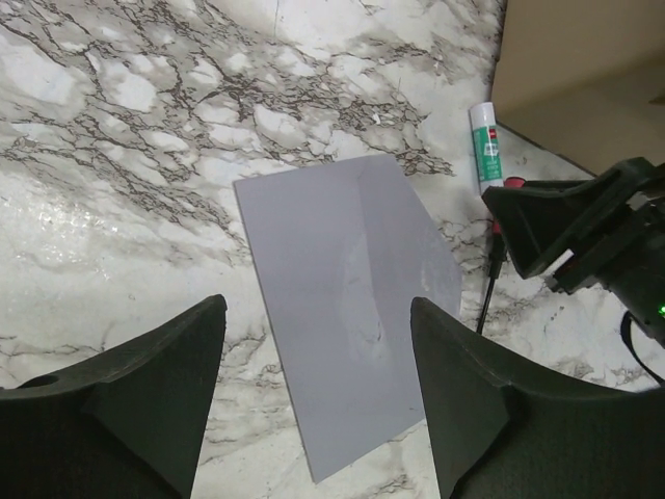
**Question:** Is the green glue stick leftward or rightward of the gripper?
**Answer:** right

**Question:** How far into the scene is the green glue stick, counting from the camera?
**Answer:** 36.4 cm

